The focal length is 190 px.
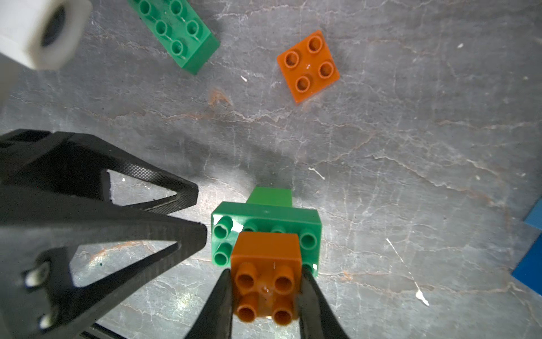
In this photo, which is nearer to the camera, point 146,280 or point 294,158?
point 146,280

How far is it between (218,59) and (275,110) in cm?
5.8

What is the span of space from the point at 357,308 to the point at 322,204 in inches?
3.84

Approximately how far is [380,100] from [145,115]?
0.631 feet

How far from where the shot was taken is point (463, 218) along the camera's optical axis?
0.480ft

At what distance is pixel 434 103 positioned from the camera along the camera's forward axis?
135mm

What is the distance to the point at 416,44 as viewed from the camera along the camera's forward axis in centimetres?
13.1

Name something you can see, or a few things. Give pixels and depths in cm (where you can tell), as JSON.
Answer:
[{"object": "orange-brown square brick", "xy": [265, 252], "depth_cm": 8.6}, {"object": "green square brick", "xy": [271, 195]}, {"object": "green oblong brick", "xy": [265, 215], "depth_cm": 11.0}, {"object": "table", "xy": [410, 152], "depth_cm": 14.3}, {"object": "loose orange-brown brick", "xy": [308, 65], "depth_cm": 12.5}, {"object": "loose green brick", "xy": [176, 32], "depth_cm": 13.2}]

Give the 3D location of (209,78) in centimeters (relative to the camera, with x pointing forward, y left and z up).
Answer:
(15.3, 4.5, 6.8)

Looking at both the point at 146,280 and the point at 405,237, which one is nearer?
the point at 146,280

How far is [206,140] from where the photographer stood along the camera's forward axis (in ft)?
0.534

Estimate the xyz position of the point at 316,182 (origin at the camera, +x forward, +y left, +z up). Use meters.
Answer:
(0.157, -0.042, -0.011)

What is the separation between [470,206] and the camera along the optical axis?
144 mm

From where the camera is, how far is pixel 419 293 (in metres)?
0.161

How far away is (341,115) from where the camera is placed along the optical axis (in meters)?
0.145

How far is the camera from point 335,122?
147mm

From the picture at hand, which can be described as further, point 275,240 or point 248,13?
point 248,13
